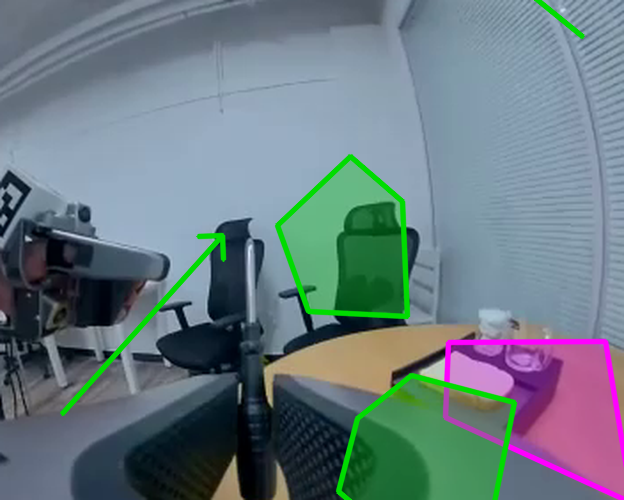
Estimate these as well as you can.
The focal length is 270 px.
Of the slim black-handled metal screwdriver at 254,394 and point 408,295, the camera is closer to the slim black-handled metal screwdriver at 254,394.
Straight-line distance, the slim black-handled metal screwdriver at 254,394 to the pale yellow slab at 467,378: 0.43 meters.
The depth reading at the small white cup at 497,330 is 0.45 meters.
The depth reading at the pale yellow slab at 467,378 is 0.40 meters.
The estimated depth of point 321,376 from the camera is 0.57 meters.
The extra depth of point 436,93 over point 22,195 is 1.21 meters.
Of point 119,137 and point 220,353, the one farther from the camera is point 119,137.
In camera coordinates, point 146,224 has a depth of 1.84 meters.
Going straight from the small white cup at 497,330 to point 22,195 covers 0.71 meters.
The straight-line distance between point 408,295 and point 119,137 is 2.65 meters.
